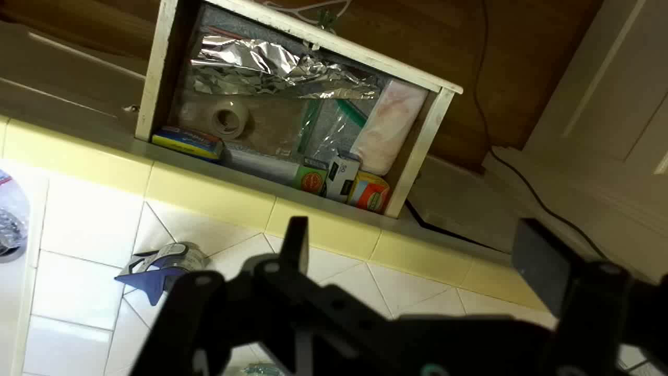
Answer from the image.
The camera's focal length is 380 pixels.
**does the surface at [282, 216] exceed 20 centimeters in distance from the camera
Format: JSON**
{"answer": true}

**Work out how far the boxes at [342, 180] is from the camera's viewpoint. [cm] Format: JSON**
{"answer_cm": 66.0}

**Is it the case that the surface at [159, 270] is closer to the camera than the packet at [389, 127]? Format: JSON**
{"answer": true}

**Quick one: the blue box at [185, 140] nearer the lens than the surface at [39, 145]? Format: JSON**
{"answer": false}

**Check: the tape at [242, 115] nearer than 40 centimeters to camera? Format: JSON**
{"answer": false}

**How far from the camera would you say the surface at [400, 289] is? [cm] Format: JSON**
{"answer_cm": 57.8}

